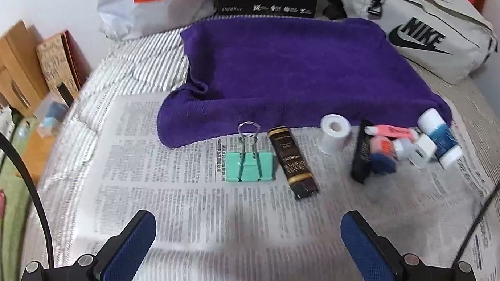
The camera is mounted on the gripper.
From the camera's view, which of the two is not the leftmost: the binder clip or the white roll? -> the white roll
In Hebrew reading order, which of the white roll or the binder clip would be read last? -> the binder clip
